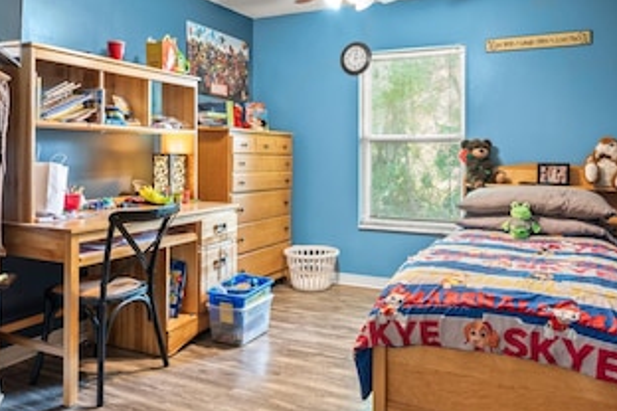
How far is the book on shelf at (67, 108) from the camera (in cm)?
296.1
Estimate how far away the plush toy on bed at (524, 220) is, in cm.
345.5
